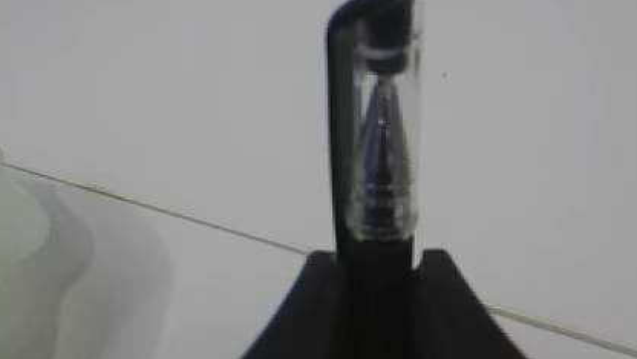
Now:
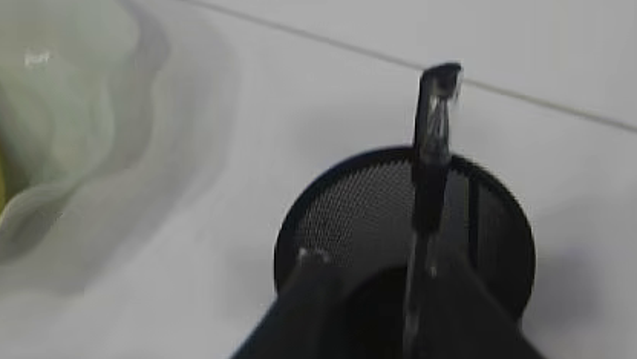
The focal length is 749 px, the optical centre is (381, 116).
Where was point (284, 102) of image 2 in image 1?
[221, 321]
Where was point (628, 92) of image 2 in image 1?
out of view
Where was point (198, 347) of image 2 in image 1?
out of view
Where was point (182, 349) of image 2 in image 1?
out of view
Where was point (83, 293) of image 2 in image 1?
out of view
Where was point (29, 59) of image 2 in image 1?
out of view
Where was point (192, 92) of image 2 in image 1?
[110, 309]
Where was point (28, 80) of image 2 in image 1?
out of view
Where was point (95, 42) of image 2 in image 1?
out of view
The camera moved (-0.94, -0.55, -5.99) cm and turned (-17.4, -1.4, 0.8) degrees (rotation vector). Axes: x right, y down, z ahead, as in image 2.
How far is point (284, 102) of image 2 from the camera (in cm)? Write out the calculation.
In image 1: (221, 321)
Lens distortion: small
Without the rotation = (221, 321) rotated by (17.4, 1.4, -0.8) degrees = (247, 90)
Parallax in x = 247 − 284 = -37 px
Pixels from centre = 247 − 381 = -134 px
Depth = (focal length × move right − pixels from centre × move ahead) ÷ parallax = (749 × (-0.94) − (-134) × (-5.99)) ÷ (-37) = (-704.06 − 802.66) ÷ (-37) = -1506.72 ÷ (-37) = 40.7 cm
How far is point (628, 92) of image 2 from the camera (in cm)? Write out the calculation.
In image 1: out of view, so can't triangulate
Estimated depth ≈ 39.1 cm
